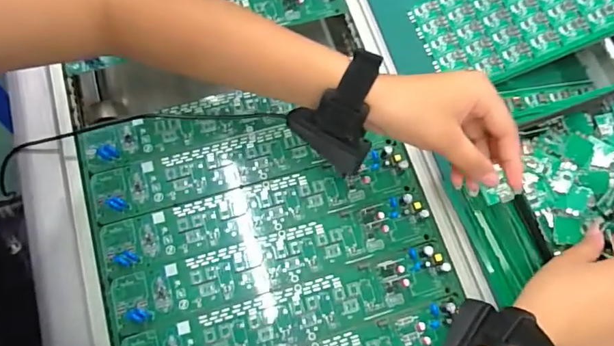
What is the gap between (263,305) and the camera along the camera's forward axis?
38.2 cm

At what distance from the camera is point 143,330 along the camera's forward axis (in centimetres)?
36.9

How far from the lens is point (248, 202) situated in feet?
1.34

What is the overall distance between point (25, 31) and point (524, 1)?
42.5cm

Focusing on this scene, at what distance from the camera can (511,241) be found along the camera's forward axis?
390mm

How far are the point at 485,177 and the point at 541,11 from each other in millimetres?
213

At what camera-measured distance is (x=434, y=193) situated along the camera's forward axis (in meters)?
0.41

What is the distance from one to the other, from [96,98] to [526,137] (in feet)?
1.43

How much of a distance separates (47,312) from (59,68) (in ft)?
0.72

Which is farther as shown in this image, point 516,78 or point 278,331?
point 516,78

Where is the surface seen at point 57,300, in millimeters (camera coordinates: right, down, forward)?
(-201, 102, 368)

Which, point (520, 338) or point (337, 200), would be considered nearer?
point (520, 338)

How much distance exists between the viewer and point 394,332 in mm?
381

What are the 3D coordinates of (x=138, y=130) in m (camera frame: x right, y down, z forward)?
(-0.156, -0.039, 0.423)

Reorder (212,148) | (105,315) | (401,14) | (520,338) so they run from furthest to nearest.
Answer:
(401,14)
(212,148)
(105,315)
(520,338)

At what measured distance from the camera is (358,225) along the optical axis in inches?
16.05

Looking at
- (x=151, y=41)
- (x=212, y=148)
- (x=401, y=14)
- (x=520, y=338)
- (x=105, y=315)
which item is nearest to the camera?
(x=520, y=338)

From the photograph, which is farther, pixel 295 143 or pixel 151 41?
pixel 295 143

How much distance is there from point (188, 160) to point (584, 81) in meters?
0.40

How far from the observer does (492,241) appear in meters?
0.40

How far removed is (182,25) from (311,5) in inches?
7.78

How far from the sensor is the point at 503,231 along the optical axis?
39.2 centimetres

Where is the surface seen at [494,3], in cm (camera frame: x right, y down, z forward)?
(18.5, -16.7, 44.9)
